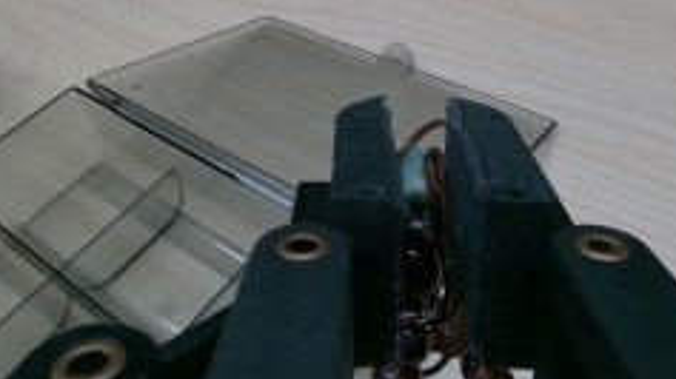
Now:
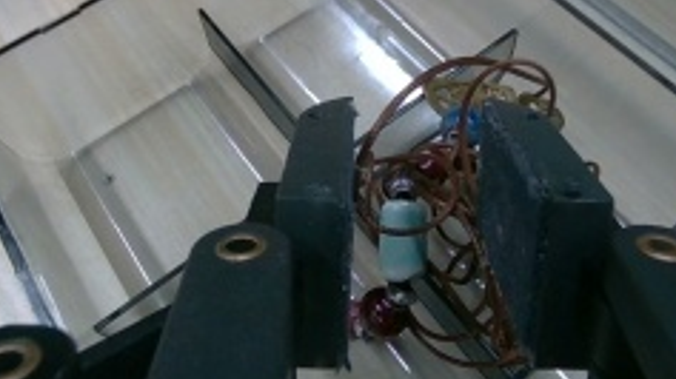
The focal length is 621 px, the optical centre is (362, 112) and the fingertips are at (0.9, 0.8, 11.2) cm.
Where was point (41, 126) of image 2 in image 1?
out of view
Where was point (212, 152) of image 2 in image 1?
[1, 301]
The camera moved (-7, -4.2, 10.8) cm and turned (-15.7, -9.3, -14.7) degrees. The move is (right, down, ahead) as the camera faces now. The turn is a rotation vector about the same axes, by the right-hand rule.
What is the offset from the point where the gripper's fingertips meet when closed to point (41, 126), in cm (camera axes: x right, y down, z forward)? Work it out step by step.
Same point in image 1: out of view, so can't triangulate
Estimated depth ~ 15.8 cm
Right of the camera = (x - centre x) * depth / focal length = (41 - 362) * 15.8 / 621 = -8.2 cm
Down from the camera = (y - centre y) * depth / focal length = (126 - 112) * 15.8 / 621 = 0.4 cm
Offset = (right, down, depth) - fingertips = (-8.2, 0.4, 15.8) - (0.9, 0.8, 11.2) = (-9.1, -0.4, 4.6) cm
Between the fingers? no
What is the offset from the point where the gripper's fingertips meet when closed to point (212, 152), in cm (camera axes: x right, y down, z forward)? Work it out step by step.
Same point in image 1: (1, 301)
Lens distortion: small
With the camera's turn undone = (1, 301) rotated by (15.7, 9.3, 14.7) degrees = (120, 45)
Shift in y = 45 - 152 = -107 px
Pixels from centre = 45 - 112 = -67 px
Depth = (focal length * move down - pixels from centre * move ahead) / shift = (621 * (-4.2) - (-67) * 10.8) / (-107) = (-2608.2 - (-723.6)) / (-107) = -1884.6 / (-107) = 17.6 cm
Right of the camera = (x - centre x) * depth / focal length = (212 - 362) * 17.6 / 621 = -4.3 cm
Down from the camera = (y - centre y) * depth / focal length = (152 - 112) * 17.6 / 621 = 1.1 cm
Offset = (right, down, depth) - fingertips = (-4.3, 1.1, 17.6) - (0.9, 0.8, 11.2) = (-5.2, 0.3, 6.4) cm
Between the fingers? no
